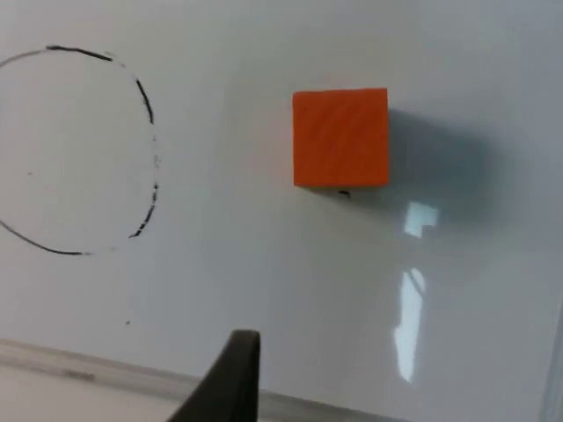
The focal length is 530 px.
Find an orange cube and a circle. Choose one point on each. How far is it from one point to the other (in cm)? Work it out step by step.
Orange cube: at (340, 135), depth ≈ 26.4 cm
Circle: at (80, 149), depth ≈ 34.2 cm
Gap across the image ≈ 15.6 cm
Depth gap = 34.2 - 26.4 = 7.8 cm
Straight-line distance = √(gap across the image² + depth gap²) = √(15.6² + 7.8²) = 17.4 cm
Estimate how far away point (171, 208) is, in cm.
33.5
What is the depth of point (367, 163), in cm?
26.3
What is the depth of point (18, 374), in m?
0.362
